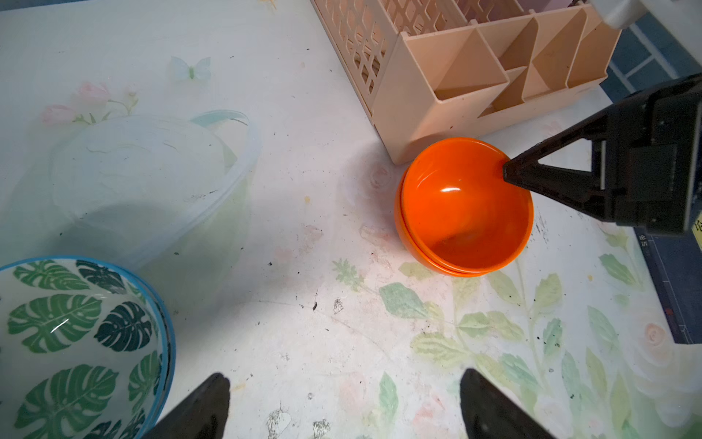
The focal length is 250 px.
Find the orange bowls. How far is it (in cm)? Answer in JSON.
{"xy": [463, 213], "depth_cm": 25.0}
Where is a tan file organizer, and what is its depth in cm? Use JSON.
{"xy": [456, 75], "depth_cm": 24.2}
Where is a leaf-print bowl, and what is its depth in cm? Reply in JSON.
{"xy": [75, 342], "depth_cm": 17.3}
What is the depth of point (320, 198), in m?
0.259
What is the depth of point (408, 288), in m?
0.251
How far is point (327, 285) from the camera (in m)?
0.236
